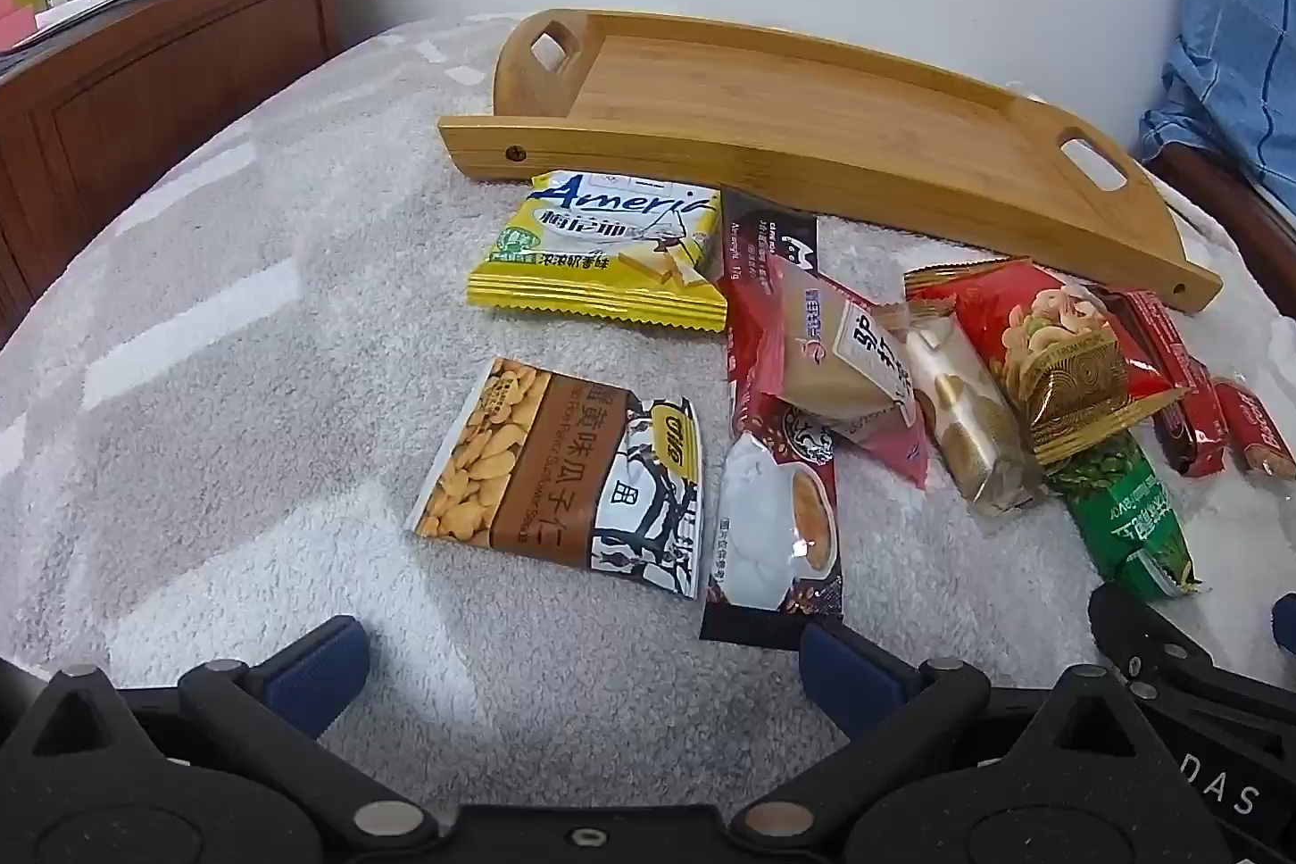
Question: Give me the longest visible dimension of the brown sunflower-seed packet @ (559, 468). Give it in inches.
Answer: 2.7 in.

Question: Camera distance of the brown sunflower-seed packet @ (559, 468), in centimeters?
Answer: 15.9 cm.

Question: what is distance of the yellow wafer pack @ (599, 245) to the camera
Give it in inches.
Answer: 7.5 in.

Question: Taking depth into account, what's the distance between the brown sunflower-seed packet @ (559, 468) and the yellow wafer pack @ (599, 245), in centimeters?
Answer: 7.3 cm.

